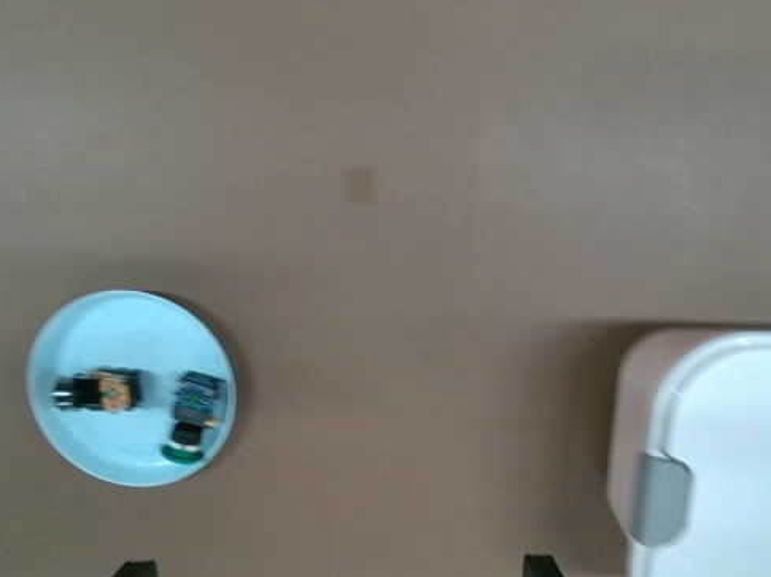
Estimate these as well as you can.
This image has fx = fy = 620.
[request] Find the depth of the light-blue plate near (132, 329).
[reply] approx. 55.9 centimeters
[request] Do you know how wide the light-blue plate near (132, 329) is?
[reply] approx. 19.0 centimeters
